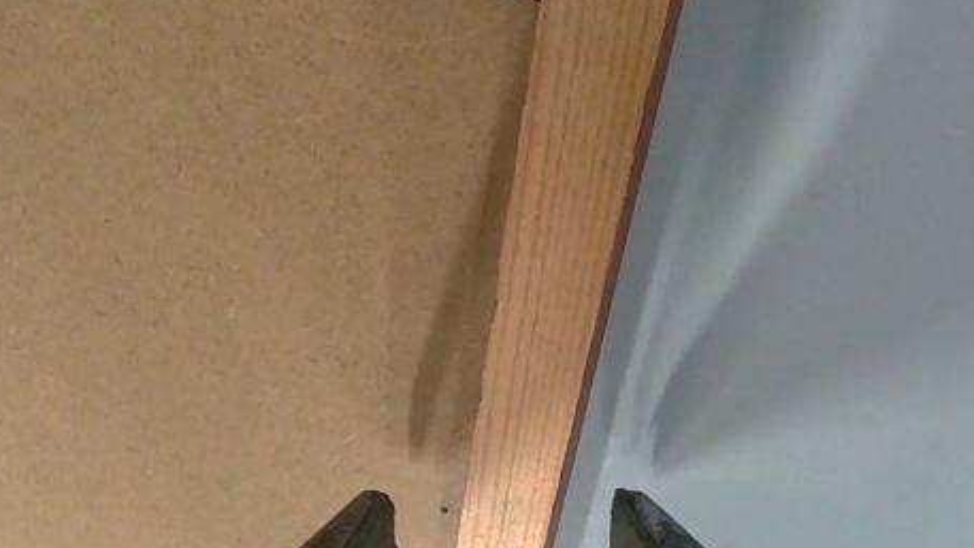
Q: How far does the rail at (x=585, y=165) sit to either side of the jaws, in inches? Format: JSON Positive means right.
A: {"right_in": 0.4}
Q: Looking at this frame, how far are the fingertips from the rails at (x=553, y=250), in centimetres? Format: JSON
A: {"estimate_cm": 4.9}
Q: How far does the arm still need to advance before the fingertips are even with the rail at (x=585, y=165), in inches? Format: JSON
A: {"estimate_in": 0.4}
